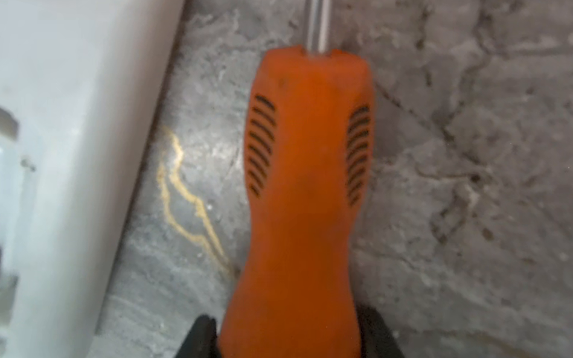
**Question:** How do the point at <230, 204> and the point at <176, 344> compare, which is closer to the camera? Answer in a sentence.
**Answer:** Checking the point at <230, 204> against the point at <176, 344>, the one with less depth is the point at <230, 204>.

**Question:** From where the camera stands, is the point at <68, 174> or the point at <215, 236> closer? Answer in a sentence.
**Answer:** Of the two, the point at <68, 174> and the point at <215, 236>, the one nearest the camera is the point at <68, 174>.

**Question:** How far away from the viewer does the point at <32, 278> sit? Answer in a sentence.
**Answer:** The camera is separated from the point at <32, 278> by 9.1cm.

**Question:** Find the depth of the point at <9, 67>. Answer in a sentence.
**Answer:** From where the picture was taken, the point at <9, 67> is about 6.9cm away.

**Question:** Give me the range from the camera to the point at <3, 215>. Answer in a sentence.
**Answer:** The point at <3, 215> lies at roughly 9.6cm from the camera.

